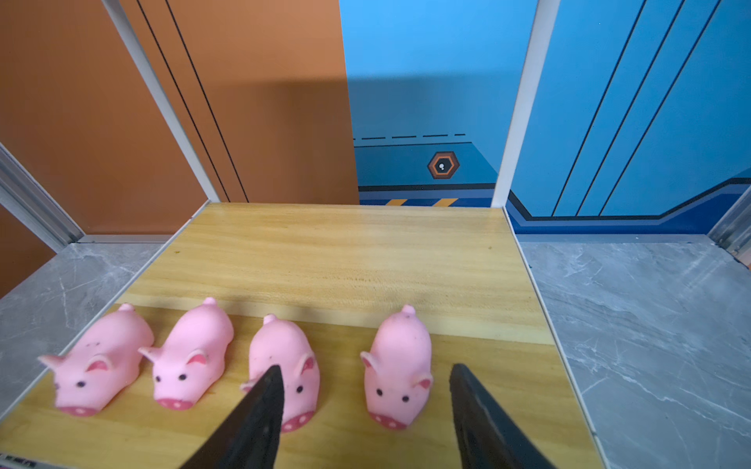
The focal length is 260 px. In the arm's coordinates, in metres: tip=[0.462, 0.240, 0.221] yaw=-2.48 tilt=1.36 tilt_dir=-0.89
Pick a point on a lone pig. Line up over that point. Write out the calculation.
Lone pig: pixel (396, 366)
Spot straight below the gripper: (370, 412)
Error right in the image ≈ 0.013 m
Error up in the image ≈ 0.013 m
Image right, in the arm's axes = (cos(yaw), sin(yaw)) = (cos(-2.48), sin(-2.48)) = (-0.789, -0.614)
Image up, in the arm's axes = (-sin(yaw), cos(yaw)) = (0.614, -0.789)
Move = error right * image right + error up * image up = 0.013 * (-0.789, -0.614) + 0.013 * (0.614, -0.789) = (-0.002, -0.018) m
Goal = tip + move = (0.462, 0.240) + (-0.002, -0.018) = (0.460, 0.222) m
Length of the move = sqrt((-0.002)^2 + (-0.018)^2) = 0.018 m
Lined up to begin with (within 0.02 m)? 0.018 < 0.02, so yes
